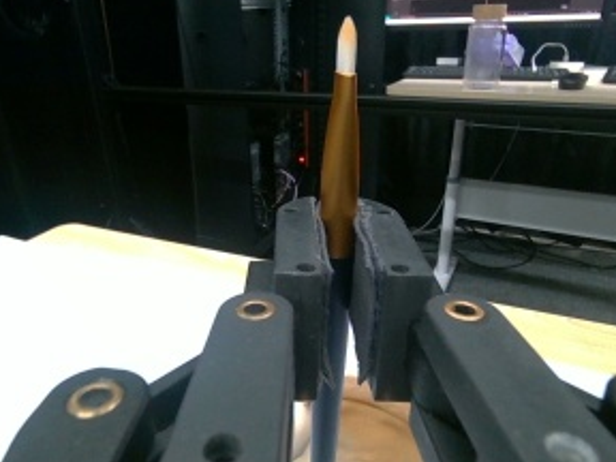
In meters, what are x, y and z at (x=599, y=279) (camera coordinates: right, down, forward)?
(1.074, 0.177, 1.730)

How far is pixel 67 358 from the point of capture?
0.373m

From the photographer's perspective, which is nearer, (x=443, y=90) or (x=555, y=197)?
(x=443, y=90)

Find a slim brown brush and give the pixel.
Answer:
(336, 146)

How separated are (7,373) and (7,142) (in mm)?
1154

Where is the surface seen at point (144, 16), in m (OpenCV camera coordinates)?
(-0.464, -0.610, 1.296)

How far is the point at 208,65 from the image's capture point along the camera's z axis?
4.659 feet

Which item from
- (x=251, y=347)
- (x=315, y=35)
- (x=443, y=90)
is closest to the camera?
(x=251, y=347)

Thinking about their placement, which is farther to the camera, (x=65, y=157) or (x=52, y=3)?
(x=65, y=157)

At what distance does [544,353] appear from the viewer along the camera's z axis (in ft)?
1.253

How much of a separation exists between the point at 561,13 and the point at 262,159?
1118 mm

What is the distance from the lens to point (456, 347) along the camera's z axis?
6.4 cm

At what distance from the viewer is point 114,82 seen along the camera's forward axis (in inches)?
54.31

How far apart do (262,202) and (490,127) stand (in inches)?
34.96

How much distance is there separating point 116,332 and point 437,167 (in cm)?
144.1

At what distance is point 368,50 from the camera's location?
1470mm

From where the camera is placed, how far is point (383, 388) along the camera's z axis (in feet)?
0.277

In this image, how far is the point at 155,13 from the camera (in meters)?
1.284
